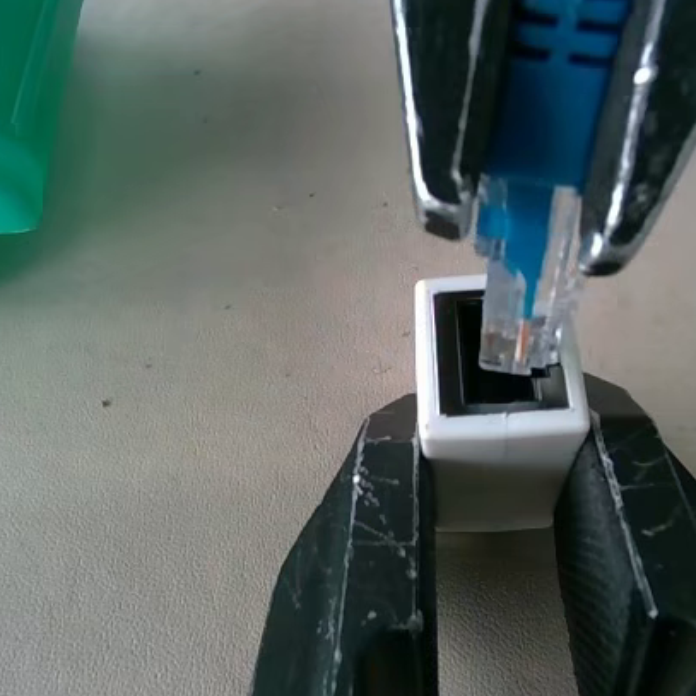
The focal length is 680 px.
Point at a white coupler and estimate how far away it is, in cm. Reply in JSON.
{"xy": [501, 481], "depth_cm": 8.0}
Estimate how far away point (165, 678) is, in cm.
8.6
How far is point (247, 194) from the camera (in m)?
0.13
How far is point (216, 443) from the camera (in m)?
0.10
